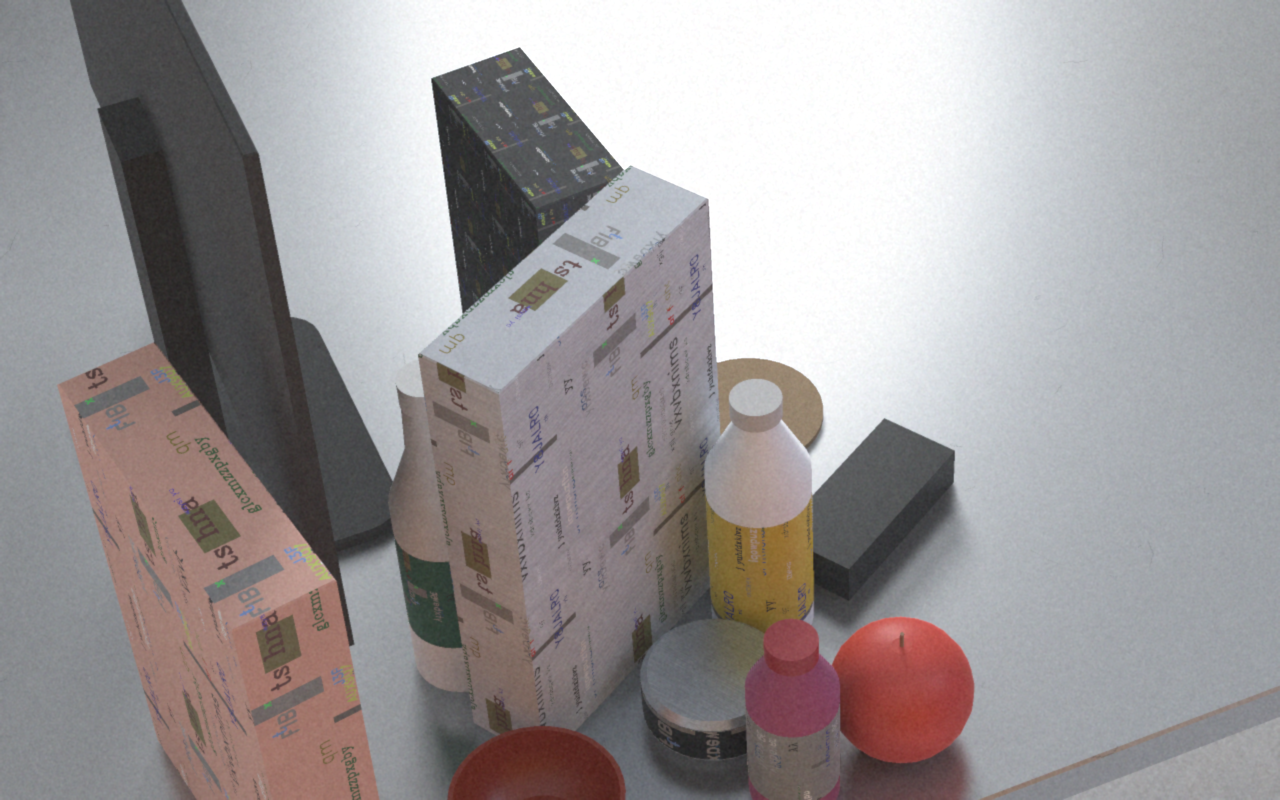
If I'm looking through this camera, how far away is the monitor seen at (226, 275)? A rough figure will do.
1.5m or so.
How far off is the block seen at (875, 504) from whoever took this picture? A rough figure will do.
Maybe 1.7m.
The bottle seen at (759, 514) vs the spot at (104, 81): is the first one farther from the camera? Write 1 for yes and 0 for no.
0
